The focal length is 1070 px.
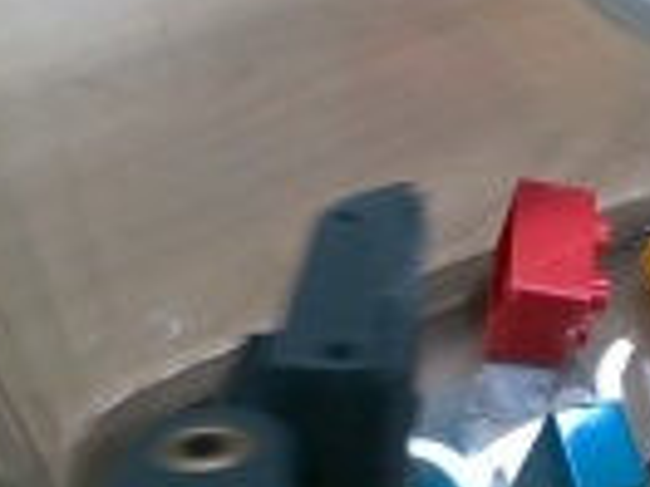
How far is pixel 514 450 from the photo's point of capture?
0.245 meters

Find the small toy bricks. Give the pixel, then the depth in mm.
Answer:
(578, 479), 206 mm

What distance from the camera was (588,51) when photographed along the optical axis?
0.248m

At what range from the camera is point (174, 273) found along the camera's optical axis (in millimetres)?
234

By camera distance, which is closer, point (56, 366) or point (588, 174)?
point (56, 366)

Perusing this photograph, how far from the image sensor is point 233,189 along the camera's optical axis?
8.84 inches

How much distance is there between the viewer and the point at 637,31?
0.251 m

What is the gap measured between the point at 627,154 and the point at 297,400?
0.236m

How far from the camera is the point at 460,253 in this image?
275 mm

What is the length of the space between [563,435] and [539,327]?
1.50 inches

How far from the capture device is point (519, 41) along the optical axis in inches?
9.25

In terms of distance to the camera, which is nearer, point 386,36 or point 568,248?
point 386,36

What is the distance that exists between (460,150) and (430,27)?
1.86 inches

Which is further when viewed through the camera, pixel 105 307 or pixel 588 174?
pixel 588 174

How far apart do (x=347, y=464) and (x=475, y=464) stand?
168mm

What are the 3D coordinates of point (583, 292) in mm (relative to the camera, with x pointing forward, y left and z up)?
(233, -58, -11)

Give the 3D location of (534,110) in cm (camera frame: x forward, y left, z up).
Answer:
(25.8, -5.2, 3.3)

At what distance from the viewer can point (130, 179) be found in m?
0.204
